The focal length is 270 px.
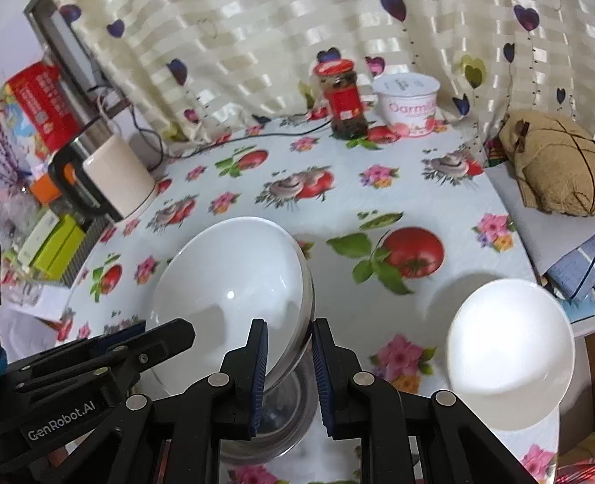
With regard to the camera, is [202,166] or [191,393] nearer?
[191,393]

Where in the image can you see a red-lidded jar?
[341,97]

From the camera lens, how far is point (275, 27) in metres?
0.400

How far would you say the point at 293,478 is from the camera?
0.159 m

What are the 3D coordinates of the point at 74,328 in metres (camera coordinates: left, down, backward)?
(0.421, 0.158, -0.361)

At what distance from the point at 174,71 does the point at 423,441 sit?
0.623 meters

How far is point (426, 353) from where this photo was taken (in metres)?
0.198

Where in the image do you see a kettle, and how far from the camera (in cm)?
(118, 178), 45.7 cm

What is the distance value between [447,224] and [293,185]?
22.6 centimetres

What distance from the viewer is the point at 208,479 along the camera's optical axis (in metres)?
0.040

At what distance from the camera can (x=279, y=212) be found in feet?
1.205

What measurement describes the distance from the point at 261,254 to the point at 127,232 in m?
0.464

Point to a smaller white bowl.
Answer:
(511,353)

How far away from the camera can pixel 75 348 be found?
12.2cm

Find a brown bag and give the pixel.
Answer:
(554, 164)

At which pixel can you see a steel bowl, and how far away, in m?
(269, 423), 0.197 m

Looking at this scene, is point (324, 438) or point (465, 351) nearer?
point (465, 351)

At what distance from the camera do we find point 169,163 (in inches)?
25.50

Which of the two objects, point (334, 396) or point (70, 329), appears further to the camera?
point (70, 329)

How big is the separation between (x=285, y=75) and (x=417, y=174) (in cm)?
34.3

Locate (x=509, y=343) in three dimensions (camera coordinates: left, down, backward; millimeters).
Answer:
(-171, 77, -155)

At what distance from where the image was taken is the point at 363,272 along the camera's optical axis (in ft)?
0.879

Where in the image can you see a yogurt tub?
(411, 102)
